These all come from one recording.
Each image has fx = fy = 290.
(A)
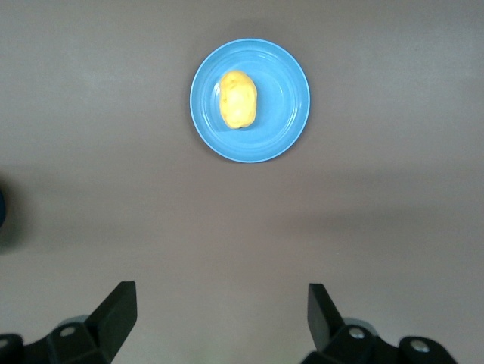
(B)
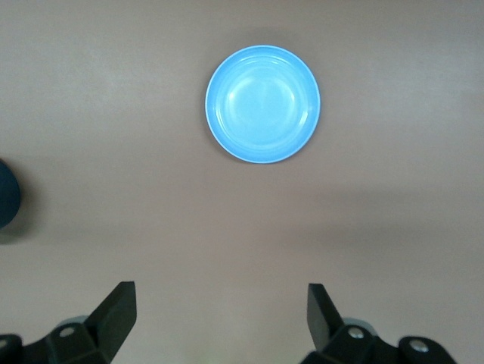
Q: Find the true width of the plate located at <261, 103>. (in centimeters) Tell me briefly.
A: About 20.3 cm, judging by the image.
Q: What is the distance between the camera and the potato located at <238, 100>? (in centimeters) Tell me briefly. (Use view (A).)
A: 45.8 cm or so.
